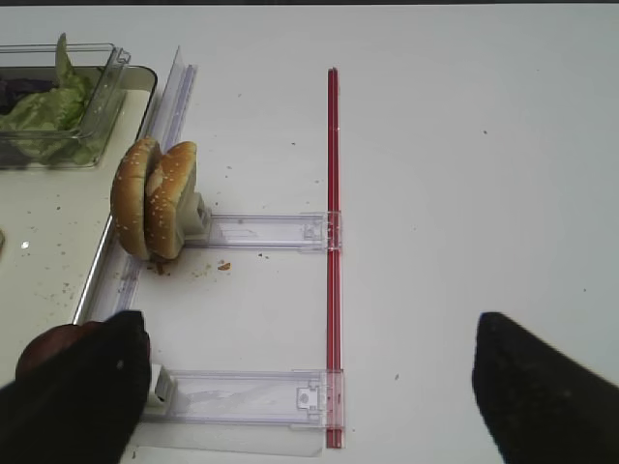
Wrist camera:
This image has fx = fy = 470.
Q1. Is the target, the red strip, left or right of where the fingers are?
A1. right

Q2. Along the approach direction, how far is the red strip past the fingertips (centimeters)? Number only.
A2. 21.0

